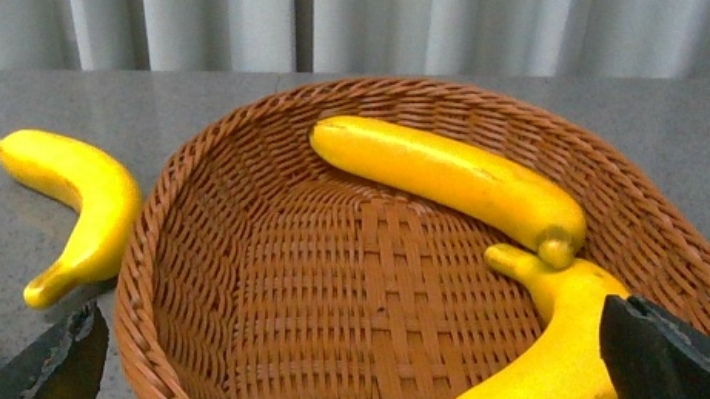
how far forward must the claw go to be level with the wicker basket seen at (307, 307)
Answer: 161 mm
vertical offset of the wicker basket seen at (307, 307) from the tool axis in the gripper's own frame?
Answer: down by 144 mm
